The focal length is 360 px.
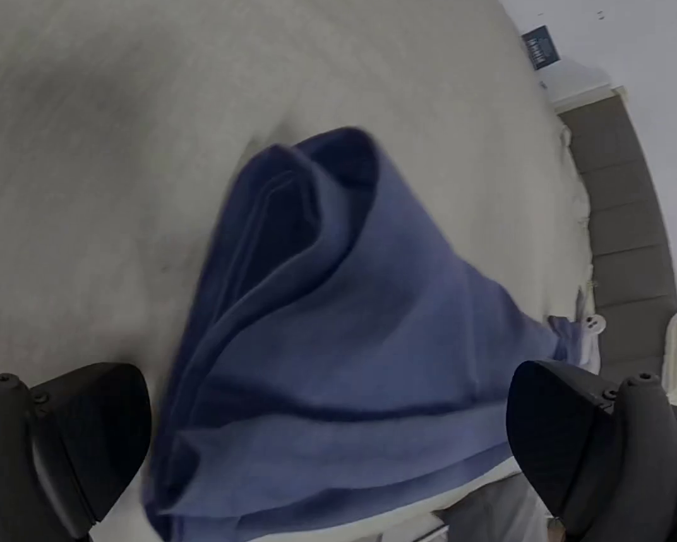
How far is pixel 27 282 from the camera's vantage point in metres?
0.069

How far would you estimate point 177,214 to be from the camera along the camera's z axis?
10.2 cm

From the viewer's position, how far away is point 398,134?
0.203m

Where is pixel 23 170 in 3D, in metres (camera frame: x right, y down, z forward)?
(-0.082, -0.021, 0.066)

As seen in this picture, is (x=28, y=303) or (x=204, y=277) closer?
(x=28, y=303)

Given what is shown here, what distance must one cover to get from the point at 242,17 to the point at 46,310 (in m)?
0.131

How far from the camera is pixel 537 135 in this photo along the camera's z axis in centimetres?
62.7

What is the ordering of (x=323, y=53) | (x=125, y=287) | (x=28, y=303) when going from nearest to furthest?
(x=28, y=303)
(x=125, y=287)
(x=323, y=53)

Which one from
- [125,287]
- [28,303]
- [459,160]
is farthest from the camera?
[459,160]

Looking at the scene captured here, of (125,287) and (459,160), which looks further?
(459,160)

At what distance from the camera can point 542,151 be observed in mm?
636

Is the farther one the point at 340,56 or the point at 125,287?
the point at 340,56

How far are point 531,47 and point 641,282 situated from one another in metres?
0.880

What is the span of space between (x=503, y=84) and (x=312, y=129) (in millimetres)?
480

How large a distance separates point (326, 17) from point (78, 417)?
0.201m

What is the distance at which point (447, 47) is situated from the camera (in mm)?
295

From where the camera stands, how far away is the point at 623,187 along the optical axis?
89.1 centimetres

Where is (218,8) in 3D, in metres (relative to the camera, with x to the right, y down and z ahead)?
(-0.049, -0.102, 0.110)

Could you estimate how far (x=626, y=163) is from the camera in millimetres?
901

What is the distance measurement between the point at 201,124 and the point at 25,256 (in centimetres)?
7.0

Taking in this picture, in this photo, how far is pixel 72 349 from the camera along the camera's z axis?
3.05 inches

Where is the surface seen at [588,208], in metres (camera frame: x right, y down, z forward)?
(0.772, -0.154, 0.924)

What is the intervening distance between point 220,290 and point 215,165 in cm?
4.2
